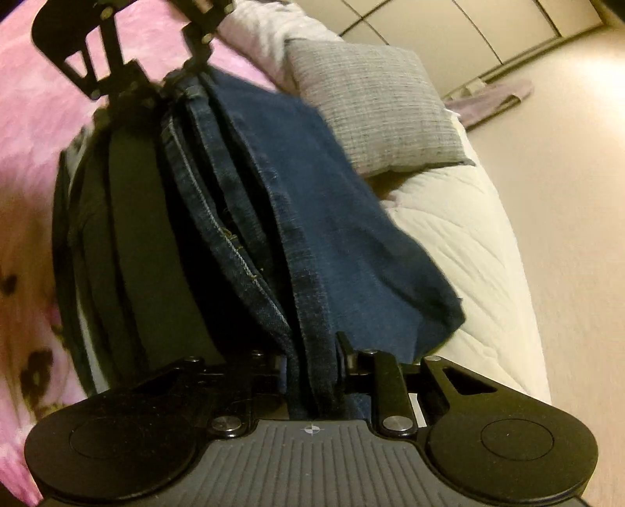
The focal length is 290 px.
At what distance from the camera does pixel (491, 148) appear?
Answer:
974 mm
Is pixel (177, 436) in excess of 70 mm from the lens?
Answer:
no
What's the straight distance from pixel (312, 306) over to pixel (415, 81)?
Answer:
783 mm
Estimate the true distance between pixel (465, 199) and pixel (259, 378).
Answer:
590 mm
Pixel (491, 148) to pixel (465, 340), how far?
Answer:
1093 mm
